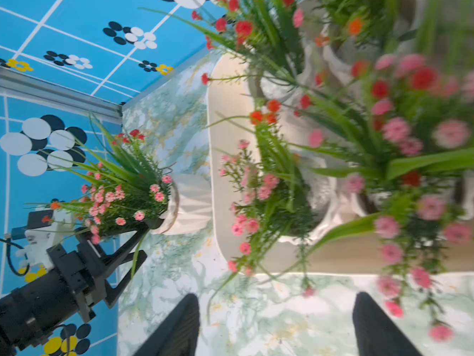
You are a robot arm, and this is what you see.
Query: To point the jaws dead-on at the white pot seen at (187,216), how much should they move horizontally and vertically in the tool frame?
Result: Move 126 mm left and 126 mm down.
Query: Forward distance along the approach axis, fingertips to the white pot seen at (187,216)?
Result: Around 225 mm to go.
